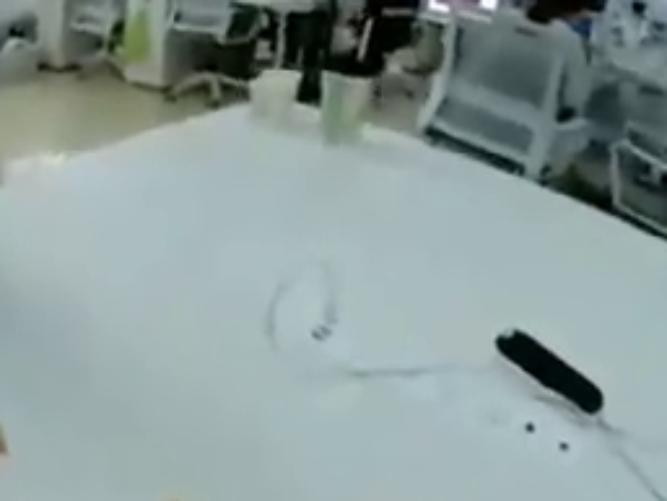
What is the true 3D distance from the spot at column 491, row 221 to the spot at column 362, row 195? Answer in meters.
0.180 m.
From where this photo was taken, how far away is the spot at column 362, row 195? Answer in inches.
29.0 in.
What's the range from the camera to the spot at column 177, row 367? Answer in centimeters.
41.0 cm.
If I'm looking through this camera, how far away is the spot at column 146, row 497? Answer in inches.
12.0 in.
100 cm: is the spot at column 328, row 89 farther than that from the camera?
No.
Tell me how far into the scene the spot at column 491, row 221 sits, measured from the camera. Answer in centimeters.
73.0 cm.
